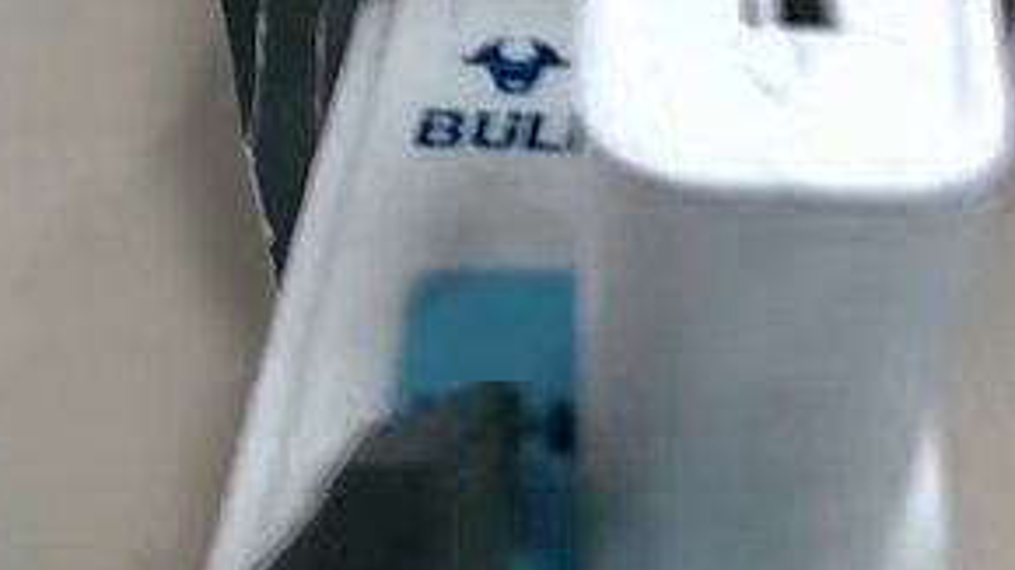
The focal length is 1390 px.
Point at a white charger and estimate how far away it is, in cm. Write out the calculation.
Location: (796, 43)
Edge pixels: (586, 215), (974, 215)
Size in pixels = 974 - 586 = 388 px
Physical size: about 2.2 cm
Distance = focal length * physical size / size in pixels = 1390 * 2.2 / 388 = 7.9 cm
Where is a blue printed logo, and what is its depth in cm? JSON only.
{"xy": [516, 64], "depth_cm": 15.0}
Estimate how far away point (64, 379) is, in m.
0.160
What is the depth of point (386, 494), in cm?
8.3
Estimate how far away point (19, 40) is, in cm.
19.9
